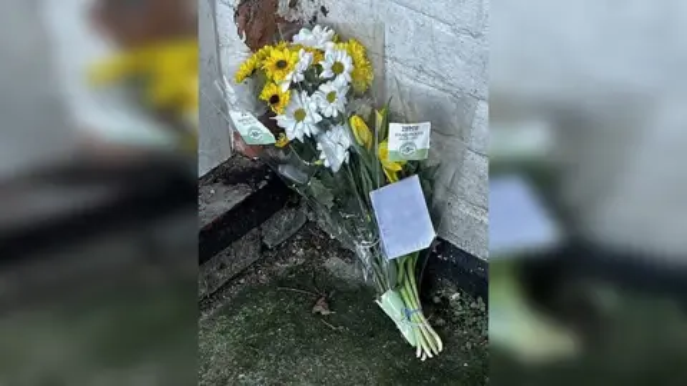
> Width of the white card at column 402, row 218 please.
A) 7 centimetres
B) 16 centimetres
A
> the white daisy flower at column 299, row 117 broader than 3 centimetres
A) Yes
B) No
A
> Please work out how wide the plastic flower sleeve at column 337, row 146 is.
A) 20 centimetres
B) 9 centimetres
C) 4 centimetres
A
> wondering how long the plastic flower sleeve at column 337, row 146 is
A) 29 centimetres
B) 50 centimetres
B
